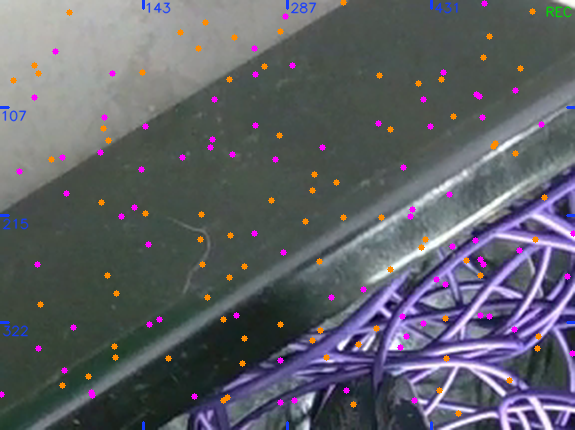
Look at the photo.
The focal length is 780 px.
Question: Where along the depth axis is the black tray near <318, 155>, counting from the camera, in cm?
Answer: 10.5 cm.

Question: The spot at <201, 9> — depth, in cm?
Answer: 14.6 cm.

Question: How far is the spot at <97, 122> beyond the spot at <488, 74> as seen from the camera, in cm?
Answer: 4.8 cm.

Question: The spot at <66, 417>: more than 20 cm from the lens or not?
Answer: No.

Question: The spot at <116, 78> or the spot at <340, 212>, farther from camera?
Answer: The spot at <116, 78>.

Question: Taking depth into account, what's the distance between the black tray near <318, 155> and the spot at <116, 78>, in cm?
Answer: 5.7 cm.

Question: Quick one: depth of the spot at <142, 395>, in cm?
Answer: 8.4 cm.

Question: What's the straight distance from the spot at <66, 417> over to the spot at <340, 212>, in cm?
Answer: 3.6 cm.

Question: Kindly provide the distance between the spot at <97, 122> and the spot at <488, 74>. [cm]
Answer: 7.7 cm.

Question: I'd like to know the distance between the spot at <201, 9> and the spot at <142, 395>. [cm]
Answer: 8.4 cm.

